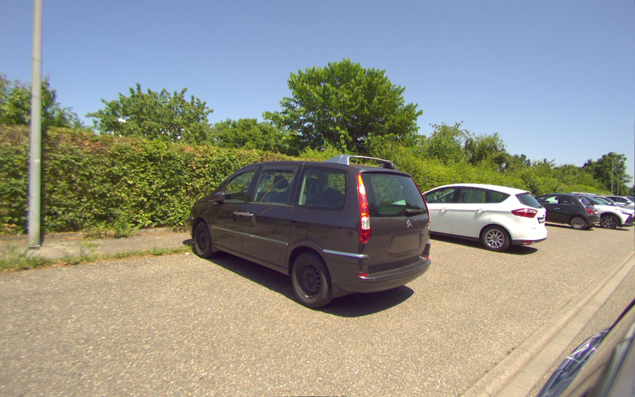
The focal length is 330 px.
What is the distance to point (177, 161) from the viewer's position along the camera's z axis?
7646mm

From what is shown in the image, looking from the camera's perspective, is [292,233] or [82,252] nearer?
[292,233]

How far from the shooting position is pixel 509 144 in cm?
2733

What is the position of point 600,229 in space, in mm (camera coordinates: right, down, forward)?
(12699, 1465, 14535)

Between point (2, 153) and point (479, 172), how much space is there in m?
19.8

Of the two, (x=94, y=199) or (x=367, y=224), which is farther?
(x=94, y=199)

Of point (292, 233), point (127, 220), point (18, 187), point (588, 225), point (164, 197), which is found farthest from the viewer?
point (588, 225)

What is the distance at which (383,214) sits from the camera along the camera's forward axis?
366cm

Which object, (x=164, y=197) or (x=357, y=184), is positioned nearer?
(x=357, y=184)

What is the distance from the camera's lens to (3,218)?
5.95m

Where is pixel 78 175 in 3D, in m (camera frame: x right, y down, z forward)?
(-5.10, -0.40, 7.13)

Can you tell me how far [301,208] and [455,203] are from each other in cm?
628

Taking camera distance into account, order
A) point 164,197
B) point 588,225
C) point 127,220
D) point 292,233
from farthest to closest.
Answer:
point 588,225, point 164,197, point 127,220, point 292,233

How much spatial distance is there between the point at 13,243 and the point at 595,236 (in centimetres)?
1636

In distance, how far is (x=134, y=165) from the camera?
714 cm

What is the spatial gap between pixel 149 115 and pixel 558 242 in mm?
18190

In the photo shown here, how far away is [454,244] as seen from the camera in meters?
8.46

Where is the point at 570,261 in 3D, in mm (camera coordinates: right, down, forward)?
(5567, 1402, 7117)

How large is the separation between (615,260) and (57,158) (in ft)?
39.5

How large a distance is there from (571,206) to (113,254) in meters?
17.4

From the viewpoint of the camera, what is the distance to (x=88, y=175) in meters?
6.83

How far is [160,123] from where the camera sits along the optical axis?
16549mm

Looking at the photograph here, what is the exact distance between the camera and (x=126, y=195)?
732 centimetres
